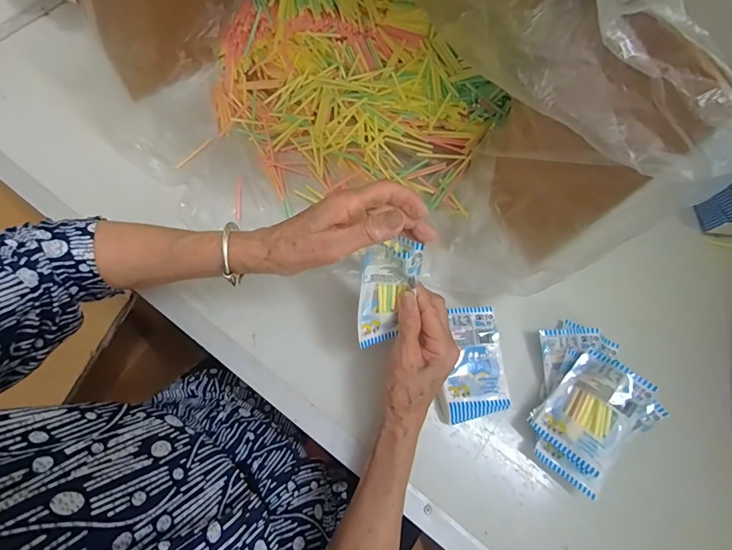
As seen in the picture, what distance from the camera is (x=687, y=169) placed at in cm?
23.8

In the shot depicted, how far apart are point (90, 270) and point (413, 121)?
1.301ft

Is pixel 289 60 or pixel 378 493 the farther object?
pixel 289 60

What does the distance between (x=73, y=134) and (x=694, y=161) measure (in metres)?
0.645

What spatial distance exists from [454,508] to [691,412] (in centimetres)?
29.8

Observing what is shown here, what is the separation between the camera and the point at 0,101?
19.15 inches

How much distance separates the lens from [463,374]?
39.9 centimetres

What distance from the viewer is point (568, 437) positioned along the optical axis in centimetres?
36.5

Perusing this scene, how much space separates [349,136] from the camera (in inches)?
19.27

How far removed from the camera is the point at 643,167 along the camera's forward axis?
252 millimetres

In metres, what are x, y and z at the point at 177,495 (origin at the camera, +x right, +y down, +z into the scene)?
(-0.136, 0.158, 0.269)

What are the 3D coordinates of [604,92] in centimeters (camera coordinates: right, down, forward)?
(16.2, -12.4, 25.7)

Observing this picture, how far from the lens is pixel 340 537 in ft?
1.060

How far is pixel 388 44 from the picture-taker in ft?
1.622

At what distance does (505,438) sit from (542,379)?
7.4cm

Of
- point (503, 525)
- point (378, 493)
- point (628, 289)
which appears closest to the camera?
point (378, 493)

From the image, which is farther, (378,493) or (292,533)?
(292,533)

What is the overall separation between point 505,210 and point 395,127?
193 millimetres

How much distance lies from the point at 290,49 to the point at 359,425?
48.4 centimetres

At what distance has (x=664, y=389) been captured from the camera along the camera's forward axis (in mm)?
454

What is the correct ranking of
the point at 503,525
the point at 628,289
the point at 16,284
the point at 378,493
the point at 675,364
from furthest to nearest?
the point at 628,289 → the point at 675,364 → the point at 503,525 → the point at 378,493 → the point at 16,284

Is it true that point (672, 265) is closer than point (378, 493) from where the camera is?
No

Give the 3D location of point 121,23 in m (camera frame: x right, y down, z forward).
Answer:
(-0.246, -0.252, 0.368)
